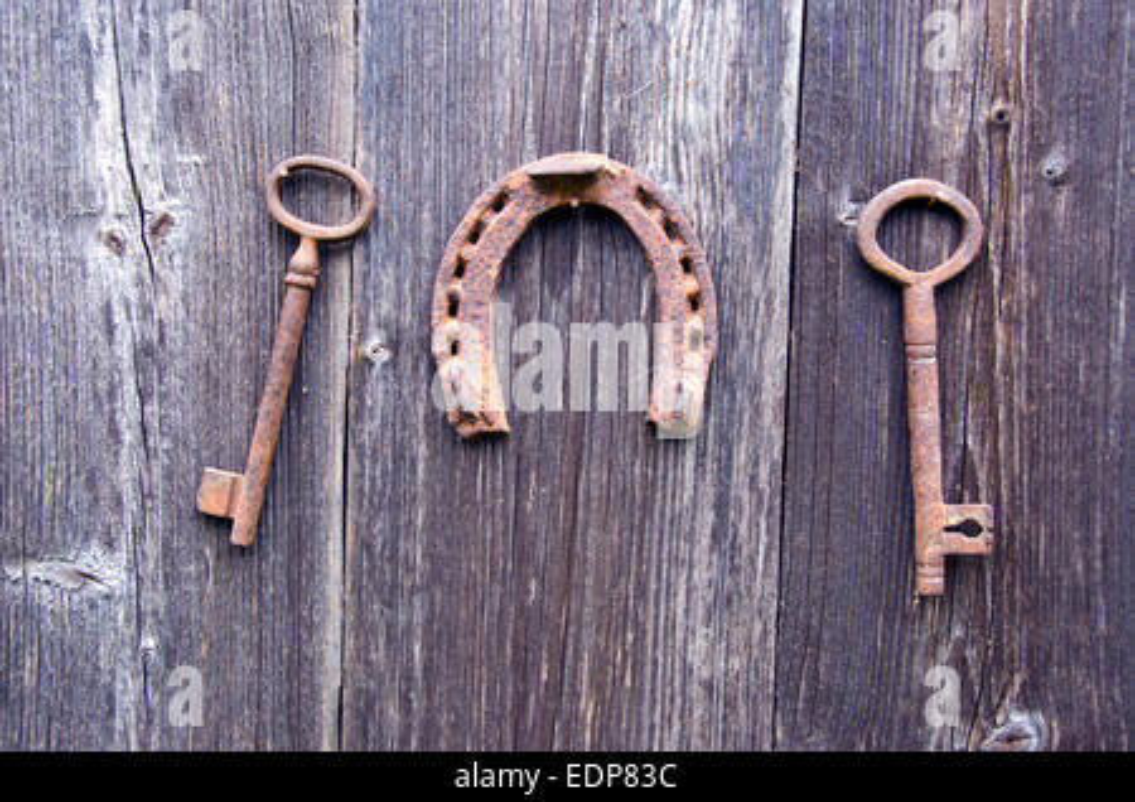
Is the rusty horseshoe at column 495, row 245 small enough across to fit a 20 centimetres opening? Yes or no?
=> yes
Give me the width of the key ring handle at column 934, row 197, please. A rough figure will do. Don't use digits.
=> five centimetres
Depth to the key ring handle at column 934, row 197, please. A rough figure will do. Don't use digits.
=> forty-three centimetres
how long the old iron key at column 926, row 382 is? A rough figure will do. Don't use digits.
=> seventeen centimetres
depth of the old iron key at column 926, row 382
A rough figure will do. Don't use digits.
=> forty-three centimetres
